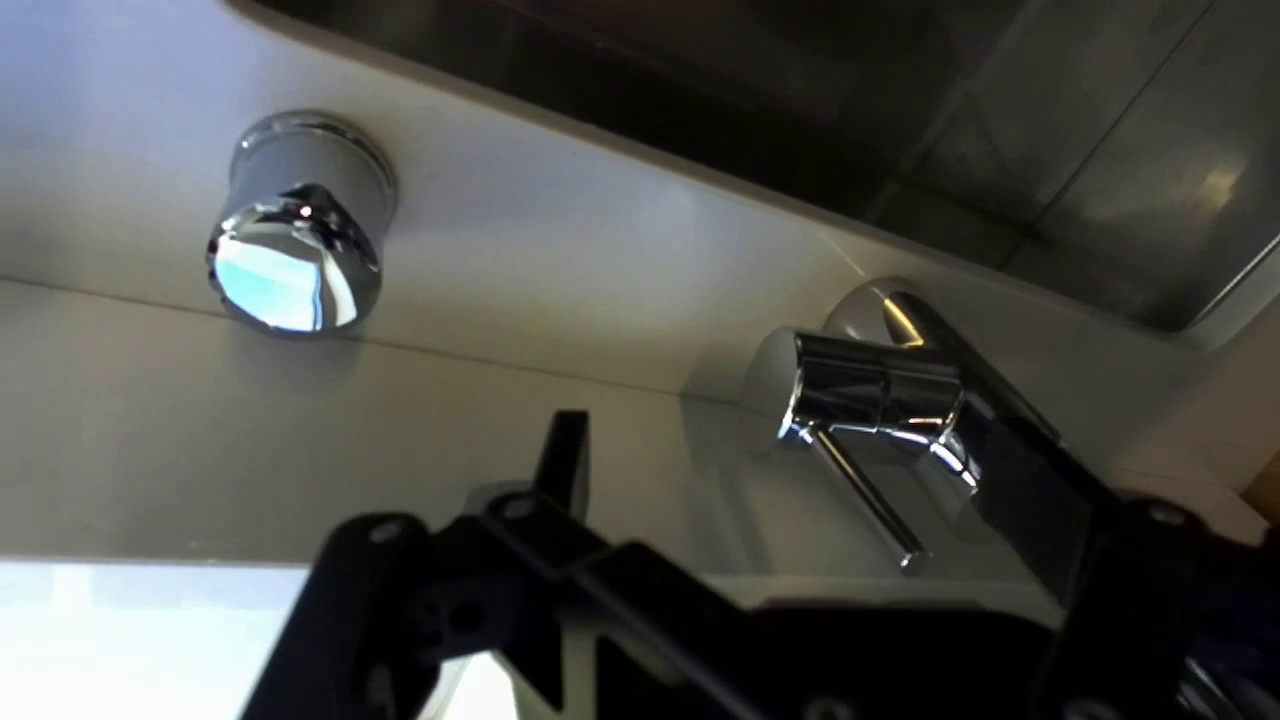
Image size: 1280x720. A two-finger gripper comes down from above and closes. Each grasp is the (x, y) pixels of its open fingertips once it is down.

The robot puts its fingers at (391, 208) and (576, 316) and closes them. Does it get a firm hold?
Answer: No

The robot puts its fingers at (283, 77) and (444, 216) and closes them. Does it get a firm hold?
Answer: No

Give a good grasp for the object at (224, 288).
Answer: [[171, 199], [417, 237]]

